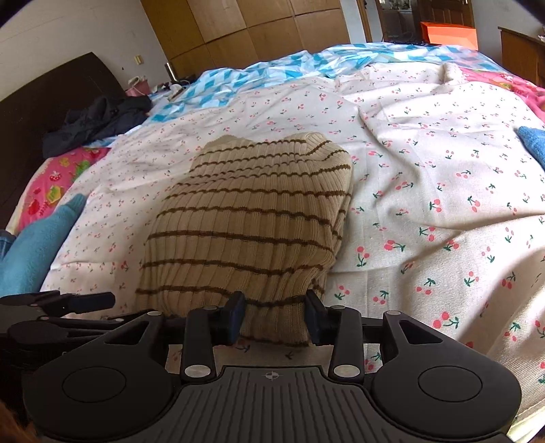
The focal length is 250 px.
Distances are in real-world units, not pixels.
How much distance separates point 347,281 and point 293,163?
0.132m

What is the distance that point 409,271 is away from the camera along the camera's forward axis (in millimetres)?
174

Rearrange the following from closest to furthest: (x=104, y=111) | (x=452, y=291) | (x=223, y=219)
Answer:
(x=452, y=291), (x=223, y=219), (x=104, y=111)

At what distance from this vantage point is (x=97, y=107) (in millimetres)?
811

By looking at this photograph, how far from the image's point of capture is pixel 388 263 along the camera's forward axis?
19.0cm

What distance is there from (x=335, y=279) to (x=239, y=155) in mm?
197

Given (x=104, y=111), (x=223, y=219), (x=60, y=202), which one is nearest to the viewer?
(x=223, y=219)

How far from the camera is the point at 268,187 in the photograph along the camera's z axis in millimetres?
227

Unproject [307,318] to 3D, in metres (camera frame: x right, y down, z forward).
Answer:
(0.016, 0.039, 0.114)

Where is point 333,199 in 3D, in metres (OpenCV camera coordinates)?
(0.051, -0.029, 0.209)

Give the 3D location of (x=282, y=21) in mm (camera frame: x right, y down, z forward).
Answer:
(75, -1815, 1594)

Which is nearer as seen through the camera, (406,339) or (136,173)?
(406,339)

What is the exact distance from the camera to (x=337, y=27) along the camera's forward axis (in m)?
1.595

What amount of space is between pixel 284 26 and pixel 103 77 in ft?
4.939

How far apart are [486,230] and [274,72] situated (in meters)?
0.765

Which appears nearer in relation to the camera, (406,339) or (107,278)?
(406,339)

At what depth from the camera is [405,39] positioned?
2873mm

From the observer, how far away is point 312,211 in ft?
0.646

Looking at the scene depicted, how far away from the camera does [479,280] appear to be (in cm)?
13.1

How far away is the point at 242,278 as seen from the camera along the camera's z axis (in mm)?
172

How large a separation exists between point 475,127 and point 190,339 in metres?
0.401

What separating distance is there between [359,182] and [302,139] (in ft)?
0.283
